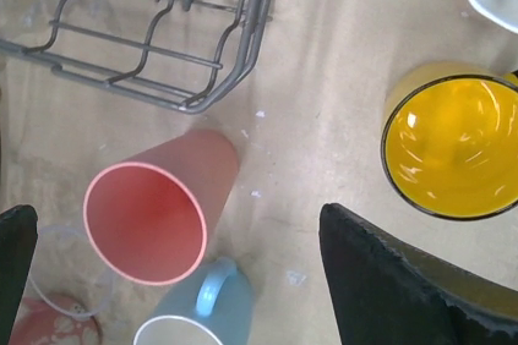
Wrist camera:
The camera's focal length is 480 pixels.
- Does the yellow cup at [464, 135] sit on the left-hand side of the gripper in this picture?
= no
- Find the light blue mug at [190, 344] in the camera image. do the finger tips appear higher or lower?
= higher
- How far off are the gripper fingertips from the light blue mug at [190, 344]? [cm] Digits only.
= 31.8
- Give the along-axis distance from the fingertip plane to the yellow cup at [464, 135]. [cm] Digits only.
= 14.7
